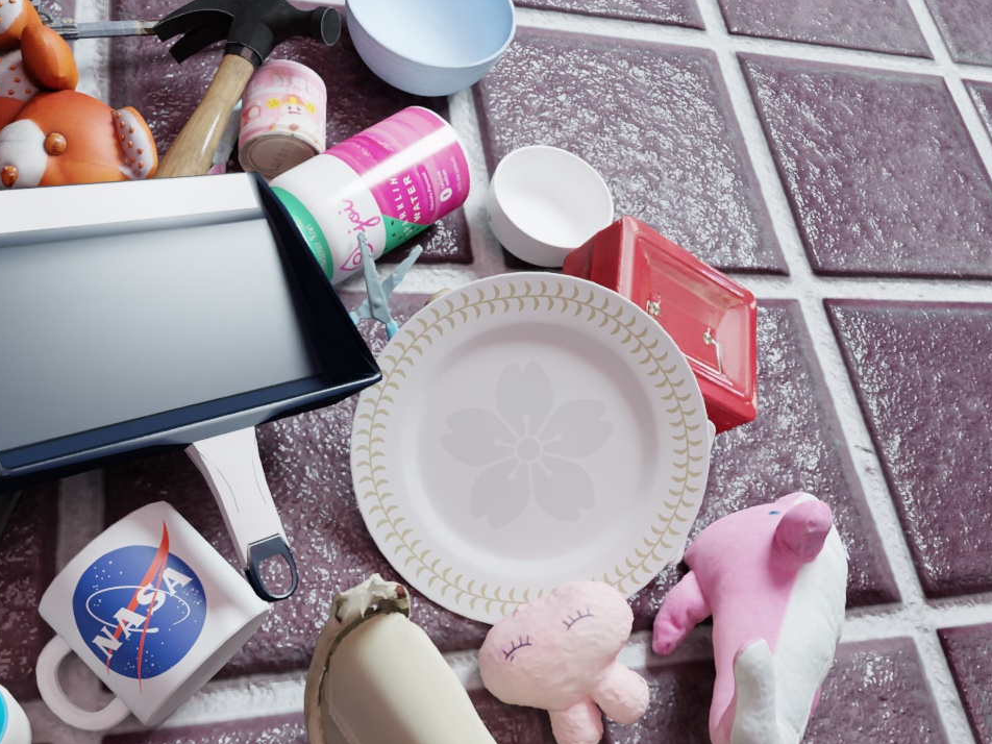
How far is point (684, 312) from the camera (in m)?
0.696
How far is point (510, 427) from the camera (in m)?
0.642
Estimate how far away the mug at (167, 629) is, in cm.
55.1
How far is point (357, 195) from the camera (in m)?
0.690
